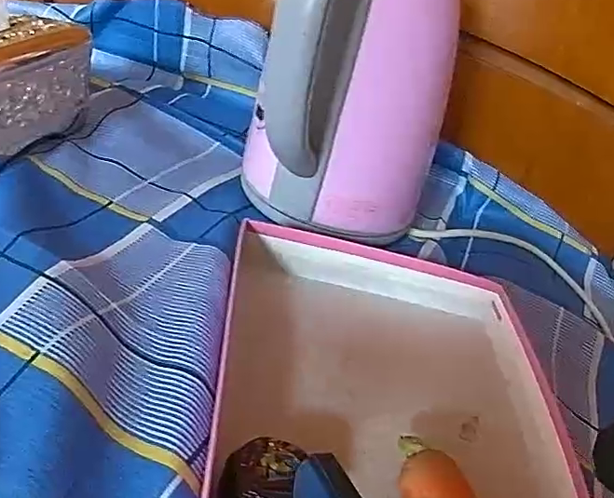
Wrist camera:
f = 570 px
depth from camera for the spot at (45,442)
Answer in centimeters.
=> about 20.5 centimeters
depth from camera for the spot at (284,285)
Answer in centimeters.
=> about 35.5 centimeters
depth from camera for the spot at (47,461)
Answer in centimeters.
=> about 19.8 centimeters
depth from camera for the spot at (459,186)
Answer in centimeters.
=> about 57.5 centimeters
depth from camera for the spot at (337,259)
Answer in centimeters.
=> about 36.9 centimeters
